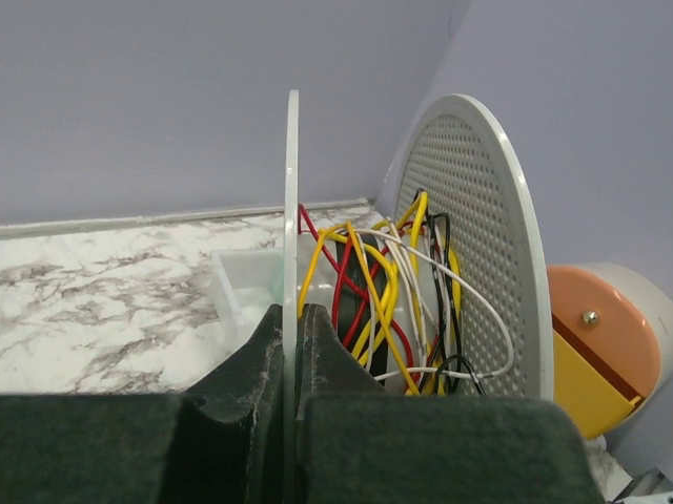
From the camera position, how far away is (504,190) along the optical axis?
13.4cm

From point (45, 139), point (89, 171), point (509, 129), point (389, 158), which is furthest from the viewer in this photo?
point (389, 158)

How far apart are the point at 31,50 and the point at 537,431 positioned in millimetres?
686

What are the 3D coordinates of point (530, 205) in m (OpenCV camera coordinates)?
(0.052, -0.013, 0.125)

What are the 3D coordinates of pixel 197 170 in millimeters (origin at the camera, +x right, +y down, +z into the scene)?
(-245, -143, 793)

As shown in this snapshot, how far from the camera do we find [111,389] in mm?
527

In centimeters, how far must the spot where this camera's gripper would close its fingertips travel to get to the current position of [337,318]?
1.9

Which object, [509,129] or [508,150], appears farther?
[509,129]

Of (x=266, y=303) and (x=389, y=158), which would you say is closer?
(x=266, y=303)

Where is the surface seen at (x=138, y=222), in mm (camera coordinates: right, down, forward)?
(-338, -51, 762)

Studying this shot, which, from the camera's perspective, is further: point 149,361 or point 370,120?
point 370,120

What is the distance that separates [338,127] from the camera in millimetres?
913

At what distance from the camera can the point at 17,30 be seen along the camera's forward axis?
20.41 inches

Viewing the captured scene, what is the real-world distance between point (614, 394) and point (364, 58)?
2.162 ft

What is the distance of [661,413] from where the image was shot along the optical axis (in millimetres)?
719

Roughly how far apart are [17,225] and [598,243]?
917mm

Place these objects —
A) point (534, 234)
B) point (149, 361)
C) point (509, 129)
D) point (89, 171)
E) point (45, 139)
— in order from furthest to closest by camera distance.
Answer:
point (509, 129)
point (89, 171)
point (45, 139)
point (149, 361)
point (534, 234)

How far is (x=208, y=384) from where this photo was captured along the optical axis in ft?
0.27

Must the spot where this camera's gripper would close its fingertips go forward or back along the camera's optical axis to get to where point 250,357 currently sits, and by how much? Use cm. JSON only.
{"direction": "back", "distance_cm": 5.2}

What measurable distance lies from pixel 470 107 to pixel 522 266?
0.218 feet

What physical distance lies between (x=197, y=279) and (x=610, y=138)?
68.8 centimetres

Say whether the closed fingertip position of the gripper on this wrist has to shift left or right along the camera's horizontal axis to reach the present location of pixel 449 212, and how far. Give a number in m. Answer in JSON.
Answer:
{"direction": "right", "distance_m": 0.055}

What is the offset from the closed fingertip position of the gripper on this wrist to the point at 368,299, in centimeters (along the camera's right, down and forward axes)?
(2.4, -0.3, 1.6)

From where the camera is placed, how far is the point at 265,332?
113 mm

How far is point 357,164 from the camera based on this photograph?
1.02 m

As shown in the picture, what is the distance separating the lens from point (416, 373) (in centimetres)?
16.0

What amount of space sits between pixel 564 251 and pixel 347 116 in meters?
0.47
